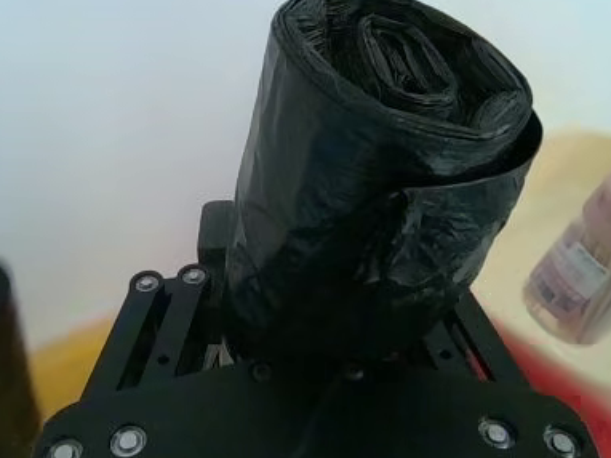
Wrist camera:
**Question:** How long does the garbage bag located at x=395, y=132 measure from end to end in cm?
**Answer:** Around 7.0 centimetres, longest side.

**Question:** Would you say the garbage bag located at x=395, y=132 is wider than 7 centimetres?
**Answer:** No

